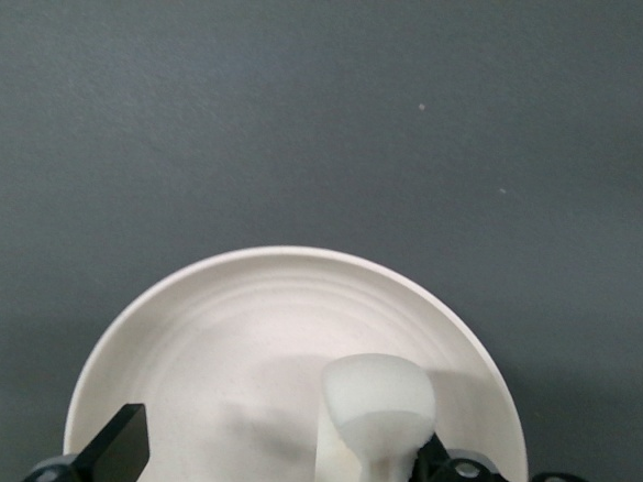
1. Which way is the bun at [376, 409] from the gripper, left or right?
right
